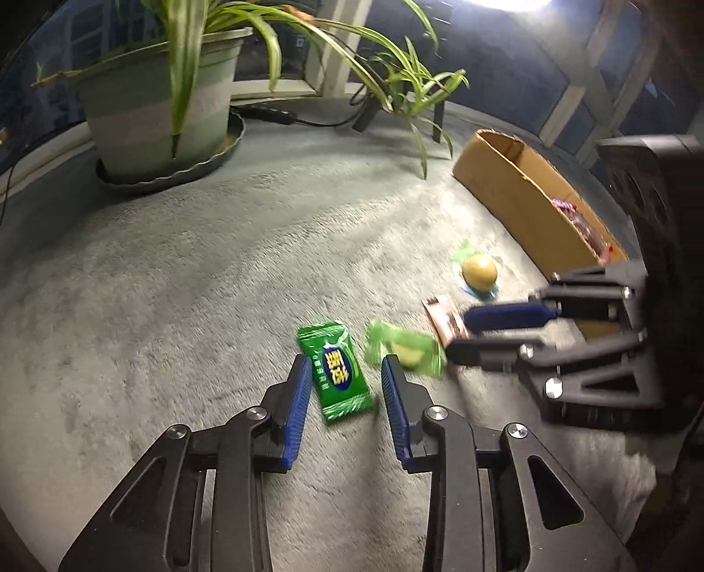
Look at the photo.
The pink packet @ x=442, y=318 — depth?
16.2 centimetres
The point at x=367, y=497 — depth?
9.8 centimetres
The large potted plant @ x=161, y=101 — depth?
10.9 centimetres
The light green packet @ x=403, y=348 — depth?
14.1 centimetres
The point at x=555, y=231 — depth?
19.1 centimetres
The point at x=423, y=306 — depth?
16.4 centimetres
